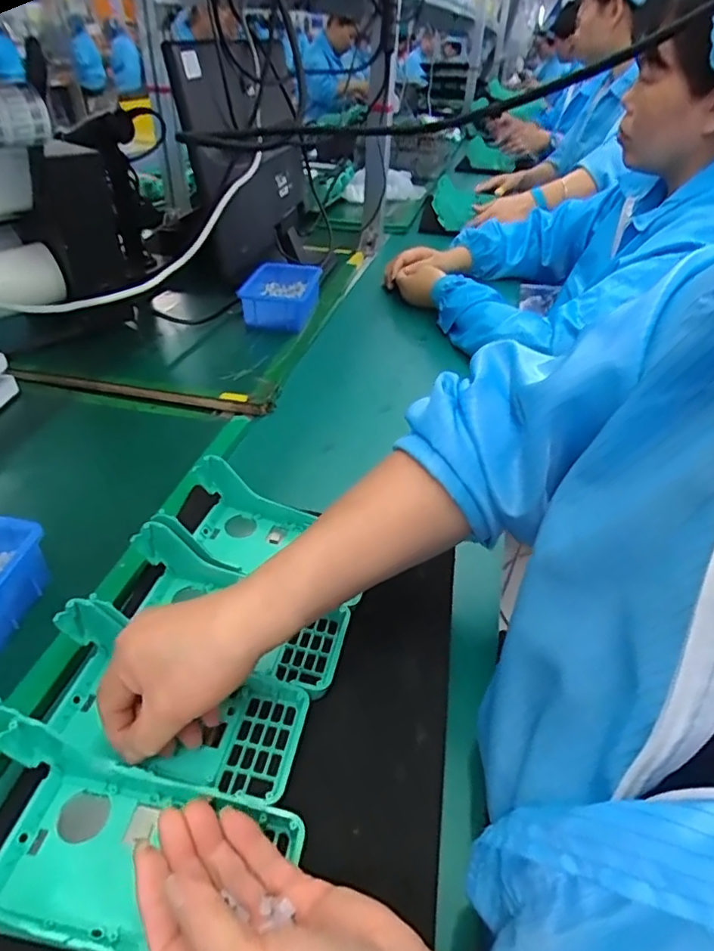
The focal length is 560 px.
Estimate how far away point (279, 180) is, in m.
0.811
